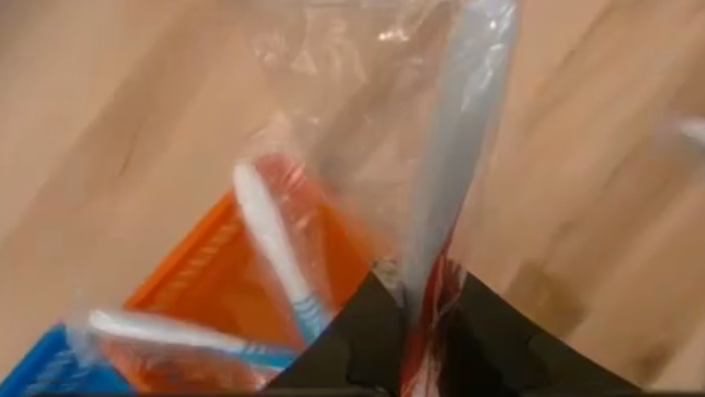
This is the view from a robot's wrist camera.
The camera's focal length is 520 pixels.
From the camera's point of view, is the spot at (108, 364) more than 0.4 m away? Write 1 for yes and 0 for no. 0
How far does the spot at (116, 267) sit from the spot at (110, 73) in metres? Best guess: 0.105 m.
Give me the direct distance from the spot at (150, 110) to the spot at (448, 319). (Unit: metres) Estimated: 0.246 m.
